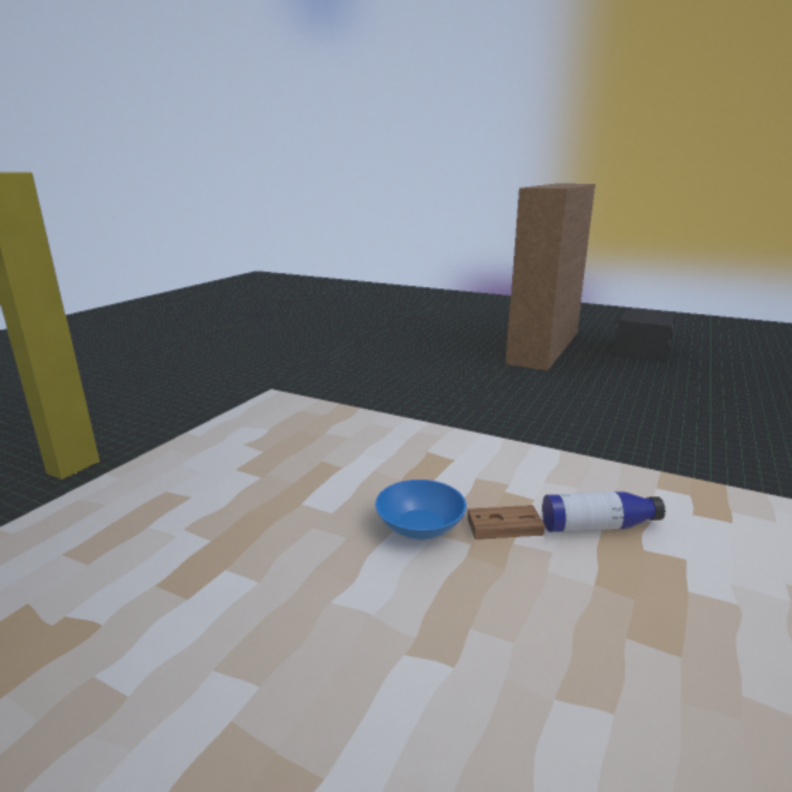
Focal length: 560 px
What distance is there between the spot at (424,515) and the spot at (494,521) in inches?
3.6
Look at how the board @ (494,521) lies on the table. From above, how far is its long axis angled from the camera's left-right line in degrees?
5
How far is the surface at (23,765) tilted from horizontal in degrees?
0
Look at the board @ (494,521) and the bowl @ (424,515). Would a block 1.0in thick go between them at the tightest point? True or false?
false
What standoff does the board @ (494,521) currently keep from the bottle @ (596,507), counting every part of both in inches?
0.3
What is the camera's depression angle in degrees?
22
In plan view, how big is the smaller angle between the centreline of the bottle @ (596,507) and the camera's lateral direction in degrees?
4
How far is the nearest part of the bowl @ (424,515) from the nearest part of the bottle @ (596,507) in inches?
4.0
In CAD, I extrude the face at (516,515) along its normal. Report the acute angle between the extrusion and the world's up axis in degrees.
2
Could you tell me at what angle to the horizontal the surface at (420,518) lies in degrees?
0
